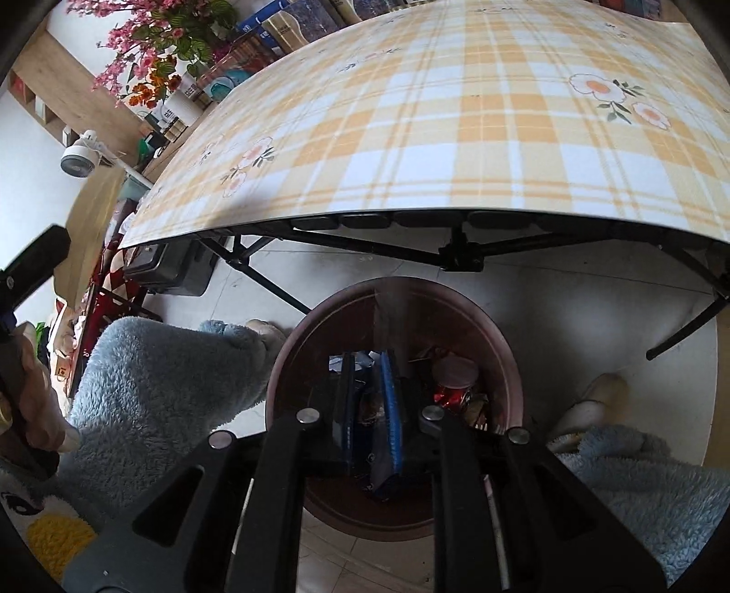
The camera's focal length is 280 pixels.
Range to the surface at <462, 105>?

12.3 cm.

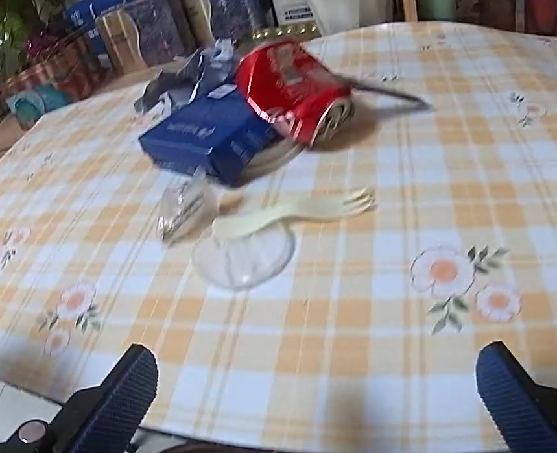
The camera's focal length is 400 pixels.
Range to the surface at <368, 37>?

55.1 cm.

